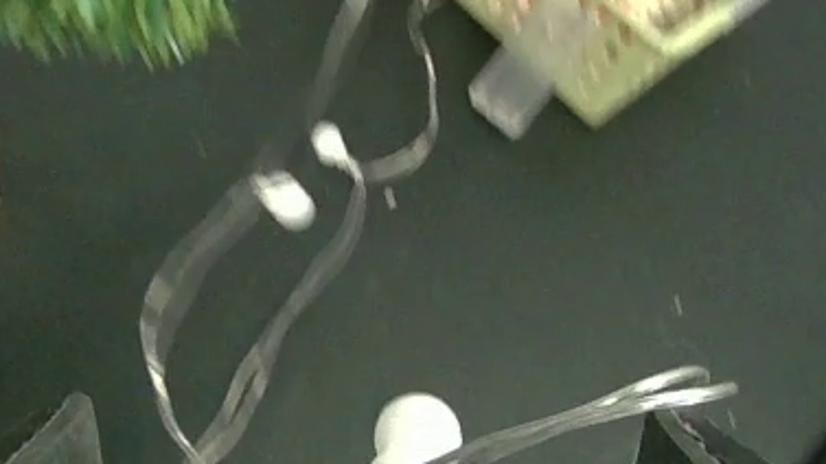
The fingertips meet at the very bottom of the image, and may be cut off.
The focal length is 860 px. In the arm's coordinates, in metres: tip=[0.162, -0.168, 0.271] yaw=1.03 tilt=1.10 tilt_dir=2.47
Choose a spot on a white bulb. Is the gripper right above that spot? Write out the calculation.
White bulb: pixel (415, 430)
Where the gripper would land: below the picture
Offset right in the picture ≈ 0.088 m
Offset up in the picture ≈ 0.098 m
Picture right, in the arm's axes = (cos(yaw), sin(yaw)) = (cos(1.03), sin(1.03)) = (0.515, 0.857)
Picture up, in the arm's axes = (-sin(yaw), cos(yaw)) = (-0.857, 0.515)
Move = offset right · picture right + offset up · picture up = 0.088 · (0.515, 0.857) + 0.098 · (-0.857, 0.515) = (-0.039, 0.126) m
New position = tip + move = (0.162, -0.168) + (-0.039, 0.126) = (0.123, -0.042) m
Length of the move = √((-0.039)² + 0.126²) = 0.132 m
Lined up (within 0.02 m)? 0.132 ≥ 0.02, so no
